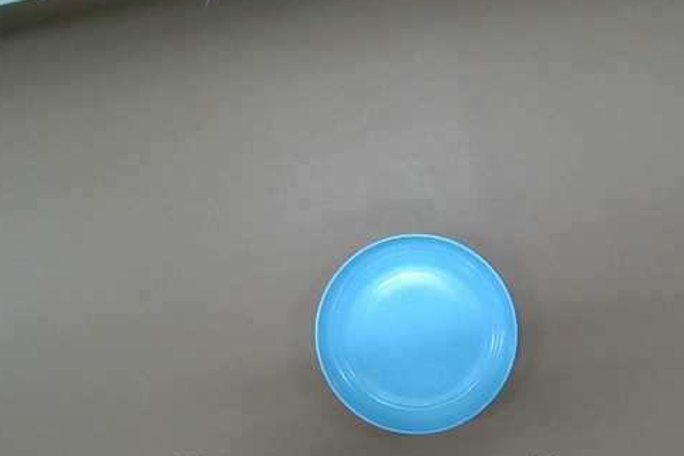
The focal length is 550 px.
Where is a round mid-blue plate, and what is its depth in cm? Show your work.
Location: (415, 320)
Edge pixels: (316, 334), (516, 334)
Apparent size = 516 - 316 = 200 px
True size ~ 19.7 cm
Depth = focal length * true size / apparent size = 550 * 19.7 / 200 = 54.2 cm
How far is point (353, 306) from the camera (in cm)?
55.7
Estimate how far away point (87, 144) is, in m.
0.565
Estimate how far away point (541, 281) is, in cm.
55.9
